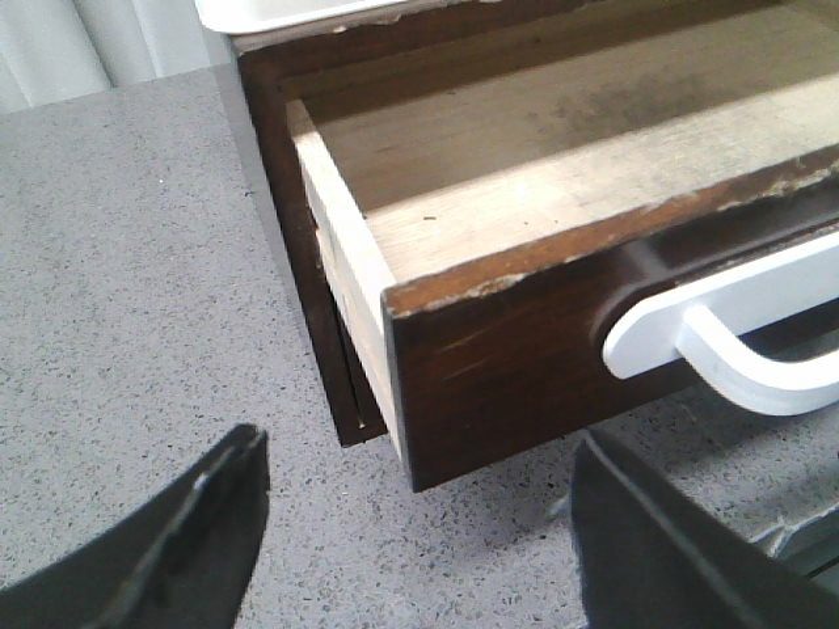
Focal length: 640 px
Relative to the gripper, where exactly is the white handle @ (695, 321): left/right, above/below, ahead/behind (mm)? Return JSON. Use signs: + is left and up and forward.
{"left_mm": -70, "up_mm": 7, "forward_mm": 52}
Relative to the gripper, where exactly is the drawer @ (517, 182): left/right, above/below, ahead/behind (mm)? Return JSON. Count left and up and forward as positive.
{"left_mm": -47, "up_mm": 14, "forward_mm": 192}
